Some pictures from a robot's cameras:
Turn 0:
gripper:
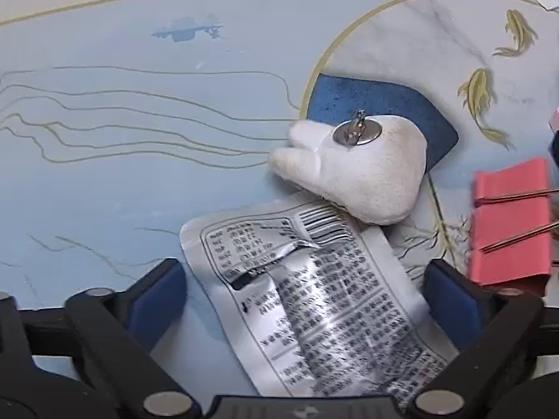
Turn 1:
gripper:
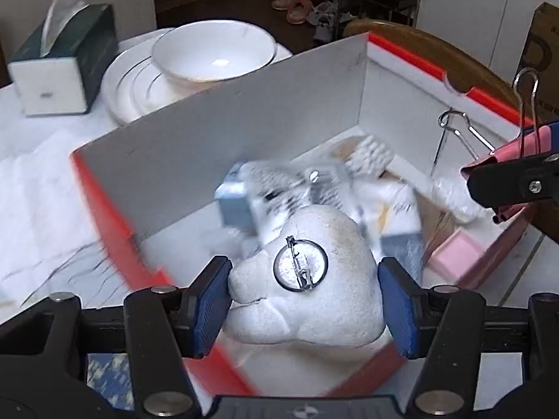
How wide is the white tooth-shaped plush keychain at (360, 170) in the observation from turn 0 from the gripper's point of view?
3.6 cm
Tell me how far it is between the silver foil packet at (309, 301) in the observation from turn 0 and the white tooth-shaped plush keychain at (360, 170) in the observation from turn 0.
4.7 cm
